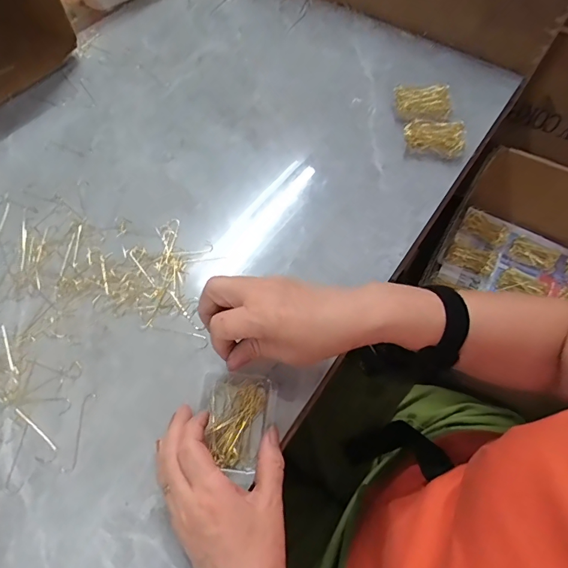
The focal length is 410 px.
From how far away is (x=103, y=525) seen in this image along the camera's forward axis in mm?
318

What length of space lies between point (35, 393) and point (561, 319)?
456 millimetres

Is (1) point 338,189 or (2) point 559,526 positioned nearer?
(2) point 559,526

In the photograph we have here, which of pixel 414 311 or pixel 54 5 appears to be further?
pixel 54 5

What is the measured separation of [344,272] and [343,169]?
0.498ft

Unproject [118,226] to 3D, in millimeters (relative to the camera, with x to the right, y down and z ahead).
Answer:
(-186, -64, 458)

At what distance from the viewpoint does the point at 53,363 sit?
1.241 ft

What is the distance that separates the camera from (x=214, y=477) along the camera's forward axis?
0.282 m

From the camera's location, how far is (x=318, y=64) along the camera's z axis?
0.614 metres

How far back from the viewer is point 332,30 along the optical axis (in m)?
0.652

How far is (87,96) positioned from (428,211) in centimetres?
49.2

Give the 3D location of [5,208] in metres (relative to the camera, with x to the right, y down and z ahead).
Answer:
(-0.323, -0.088, 0.471)

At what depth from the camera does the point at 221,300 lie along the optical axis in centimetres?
31.7

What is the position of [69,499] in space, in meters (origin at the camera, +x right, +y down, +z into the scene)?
(-0.173, 0.174, 0.327)

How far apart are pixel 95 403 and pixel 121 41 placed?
1.869 feet

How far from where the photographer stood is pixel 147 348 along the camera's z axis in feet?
1.277

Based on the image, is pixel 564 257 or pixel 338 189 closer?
pixel 338 189

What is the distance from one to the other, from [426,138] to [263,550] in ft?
1.558

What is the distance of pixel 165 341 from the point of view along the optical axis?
392 millimetres

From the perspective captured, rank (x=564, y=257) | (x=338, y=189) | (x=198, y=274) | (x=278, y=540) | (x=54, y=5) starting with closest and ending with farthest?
(x=278, y=540) < (x=198, y=274) < (x=338, y=189) < (x=54, y=5) < (x=564, y=257)

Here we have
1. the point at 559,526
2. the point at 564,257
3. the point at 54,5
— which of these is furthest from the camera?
the point at 564,257

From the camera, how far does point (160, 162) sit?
0.510 meters

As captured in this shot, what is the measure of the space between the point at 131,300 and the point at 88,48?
45.7 centimetres
